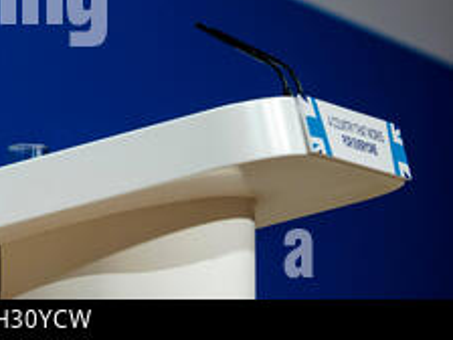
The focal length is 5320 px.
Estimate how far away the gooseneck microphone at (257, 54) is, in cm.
600.4
